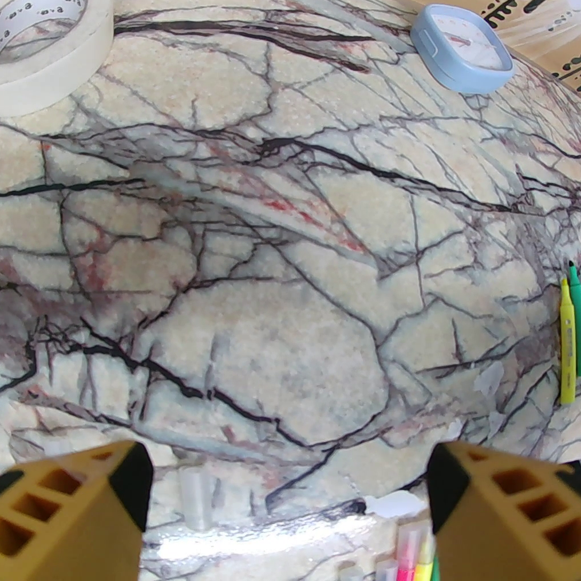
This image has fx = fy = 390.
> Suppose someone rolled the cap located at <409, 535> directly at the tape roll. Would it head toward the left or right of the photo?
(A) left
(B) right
A
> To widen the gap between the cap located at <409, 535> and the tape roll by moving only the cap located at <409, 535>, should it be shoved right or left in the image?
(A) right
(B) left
A
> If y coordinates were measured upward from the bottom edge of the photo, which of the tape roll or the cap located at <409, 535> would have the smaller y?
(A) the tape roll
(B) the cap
B
